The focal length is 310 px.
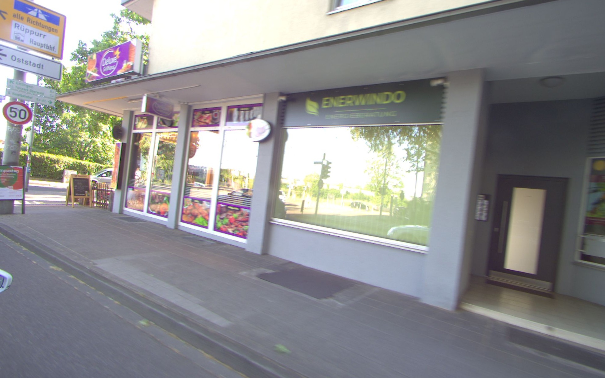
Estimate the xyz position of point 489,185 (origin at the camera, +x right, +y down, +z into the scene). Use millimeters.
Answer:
(3786, -242, 6340)

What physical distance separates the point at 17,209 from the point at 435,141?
1181 cm

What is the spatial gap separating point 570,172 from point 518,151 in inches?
35.6

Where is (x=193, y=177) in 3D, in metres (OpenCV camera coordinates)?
(-2.90, -0.51, 8.21)

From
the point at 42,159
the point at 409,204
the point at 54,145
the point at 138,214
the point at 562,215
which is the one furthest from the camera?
the point at 54,145

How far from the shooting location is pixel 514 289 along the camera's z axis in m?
5.62

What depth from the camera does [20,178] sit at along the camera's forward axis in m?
23.0

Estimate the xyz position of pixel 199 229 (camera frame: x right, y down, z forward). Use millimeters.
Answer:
(-2536, 747, 7546)

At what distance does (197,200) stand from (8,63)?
228 inches

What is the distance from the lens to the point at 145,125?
9353 millimetres

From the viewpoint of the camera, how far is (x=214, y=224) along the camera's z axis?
7255mm

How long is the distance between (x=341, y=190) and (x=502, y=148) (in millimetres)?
3360

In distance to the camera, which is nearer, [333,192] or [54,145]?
[333,192]

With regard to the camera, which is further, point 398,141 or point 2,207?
point 2,207

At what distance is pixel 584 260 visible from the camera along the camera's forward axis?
5691 millimetres

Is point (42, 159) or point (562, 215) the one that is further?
point (42, 159)

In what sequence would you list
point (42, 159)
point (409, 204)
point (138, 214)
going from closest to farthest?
point (409, 204) < point (138, 214) < point (42, 159)

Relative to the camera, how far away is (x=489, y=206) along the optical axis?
249 inches

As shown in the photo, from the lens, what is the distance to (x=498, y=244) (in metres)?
6.26

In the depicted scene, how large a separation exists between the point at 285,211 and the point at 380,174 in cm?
218

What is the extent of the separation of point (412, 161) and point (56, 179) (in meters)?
29.1

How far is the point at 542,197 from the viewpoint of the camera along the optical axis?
5.98m

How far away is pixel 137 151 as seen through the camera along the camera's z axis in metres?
9.90
